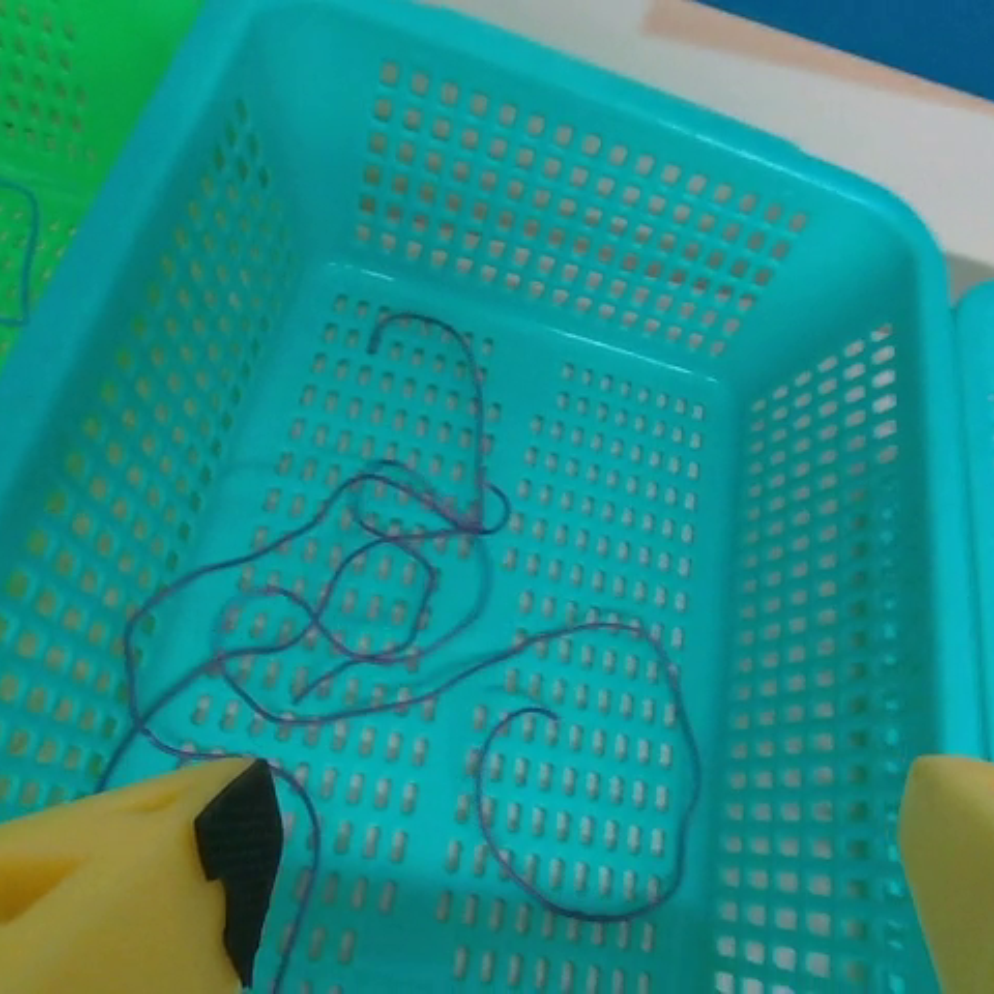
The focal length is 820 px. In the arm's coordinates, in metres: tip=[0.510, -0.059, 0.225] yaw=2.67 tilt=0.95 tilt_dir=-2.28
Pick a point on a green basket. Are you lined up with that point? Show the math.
Green basket: pixel (27, 88)
Where the gripper would land, going straight down: (404, 865)
Gap right in the picture ≈ -0.161 m
Gap up in the picture ≈ 0.251 m
Picture right, in the arm's axes = (cos(yaw), sin(yaw)) = (cos(2.67), sin(2.67)) = (-0.891, 0.454)
Picture up, in the arm's axes = (-sin(yaw), cos(yaw)) = (-0.454, -0.891)
Move = gap right · picture right + gap up · picture up = -0.161 · (-0.891, 0.454) + 0.251 · (-0.454, -0.891) = (0.029, -0.297) m
New position = tip + move = (0.510, -0.059) + (0.029, -0.297) = (0.539, -0.356) m
Distance to move = √(0.029² + (-0.297)²) = 0.298 m
Lined up (within 0.02 m)? 0.298 ≥ 0.02, so no
